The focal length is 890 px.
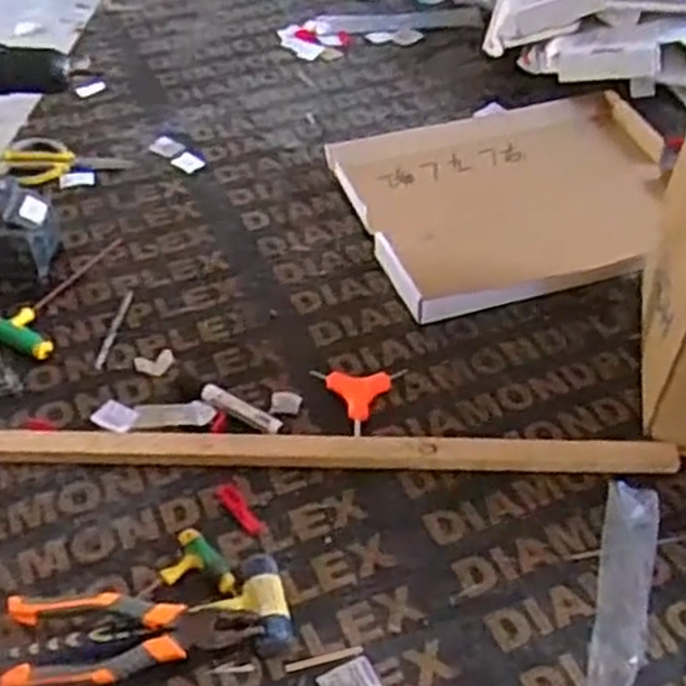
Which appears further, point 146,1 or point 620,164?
point 146,1

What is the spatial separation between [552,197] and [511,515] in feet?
1.778

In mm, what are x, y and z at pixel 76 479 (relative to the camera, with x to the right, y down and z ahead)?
(-243, 124, 809)

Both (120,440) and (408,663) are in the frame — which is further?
(120,440)

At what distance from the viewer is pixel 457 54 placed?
1399 mm

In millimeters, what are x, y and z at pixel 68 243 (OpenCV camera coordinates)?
(-331, -120, 1077)

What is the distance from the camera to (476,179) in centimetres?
117.5

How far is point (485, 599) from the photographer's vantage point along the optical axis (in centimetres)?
73.0

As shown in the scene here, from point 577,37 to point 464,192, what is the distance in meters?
0.291

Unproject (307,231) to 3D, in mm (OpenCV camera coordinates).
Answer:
(-44, -135, 1083)

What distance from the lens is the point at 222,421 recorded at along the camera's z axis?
0.857 metres

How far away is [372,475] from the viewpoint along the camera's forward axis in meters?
0.821

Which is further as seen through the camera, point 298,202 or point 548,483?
point 298,202

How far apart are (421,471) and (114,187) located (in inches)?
23.24

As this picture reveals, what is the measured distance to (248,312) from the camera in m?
0.977

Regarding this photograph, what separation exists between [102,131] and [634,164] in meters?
0.728

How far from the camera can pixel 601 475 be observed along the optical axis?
803mm

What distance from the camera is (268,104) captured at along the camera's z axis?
4.298 ft

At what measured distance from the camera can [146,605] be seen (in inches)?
26.99

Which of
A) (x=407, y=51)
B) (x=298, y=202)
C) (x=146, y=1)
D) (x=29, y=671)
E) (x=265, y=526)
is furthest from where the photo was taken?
(x=146, y=1)

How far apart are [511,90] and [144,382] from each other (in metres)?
0.781

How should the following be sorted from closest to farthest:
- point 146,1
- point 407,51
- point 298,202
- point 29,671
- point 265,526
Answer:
point 29,671 → point 265,526 → point 298,202 → point 407,51 → point 146,1

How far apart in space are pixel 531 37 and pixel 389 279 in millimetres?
513
